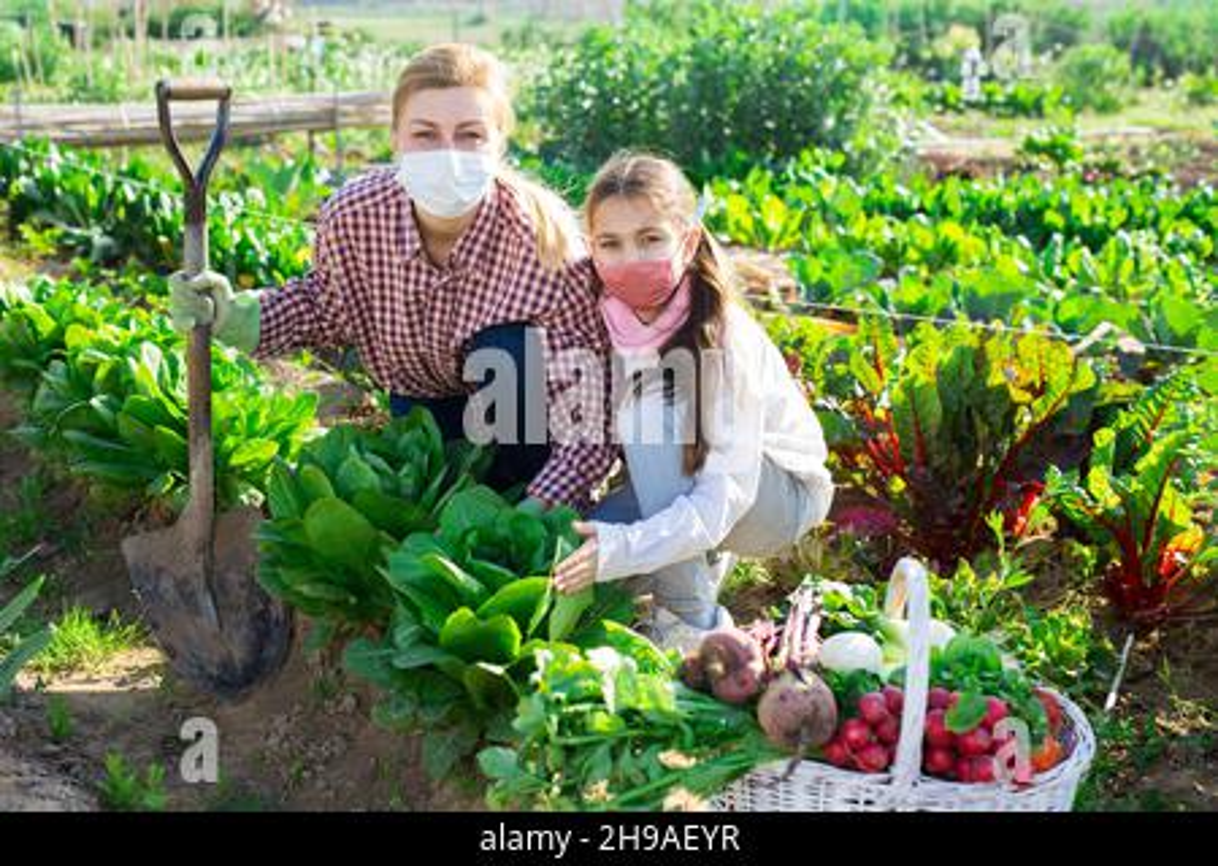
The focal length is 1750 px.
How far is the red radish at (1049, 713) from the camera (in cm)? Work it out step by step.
Edge pixels: (1042, 687), (1055, 733)
Real span ≈ 8.3 cm
Span in the image = sqrt((1055 - 1042)^2 + (733 - 687)^2) = 48 px
Depth = focal length * real span / span in the image = 1750 * 8.3 / 48 = 302.6 cm
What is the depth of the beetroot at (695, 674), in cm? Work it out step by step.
Edge pixels: (696, 652), (696, 690)
Real span ≈ 6.8 cm
Span in the image = 690 - 652 = 38 px
Depth = focal length * real span / span in the image = 1750 * 6.8 / 38 = 313.2 cm
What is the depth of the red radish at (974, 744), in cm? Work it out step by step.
Edge pixels: (955, 742), (993, 742)
Real span ≈ 6.1 cm
Span in the image = 993 - 955 = 38 px
Depth = focal length * real span / span in the image = 1750 * 6.1 / 38 = 280.9 cm
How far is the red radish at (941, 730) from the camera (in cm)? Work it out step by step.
Edge pixels: (939, 708), (939, 747)
Real span ≈ 6.5 cm
Span in the image = 747 - 708 = 39 px
Depth = focal length * real span / span in the image = 1750 * 6.5 / 39 = 291.7 cm
